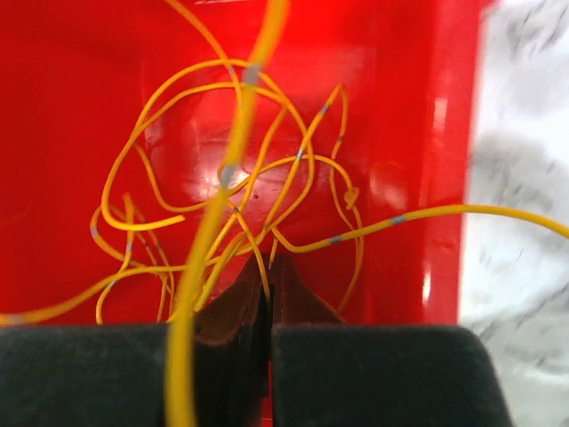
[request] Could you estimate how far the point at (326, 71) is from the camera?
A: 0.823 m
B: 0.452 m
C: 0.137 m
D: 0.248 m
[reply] C
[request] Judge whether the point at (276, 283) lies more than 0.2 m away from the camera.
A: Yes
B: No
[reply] B
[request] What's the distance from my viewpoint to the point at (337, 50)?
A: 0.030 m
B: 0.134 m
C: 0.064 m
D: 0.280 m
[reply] B
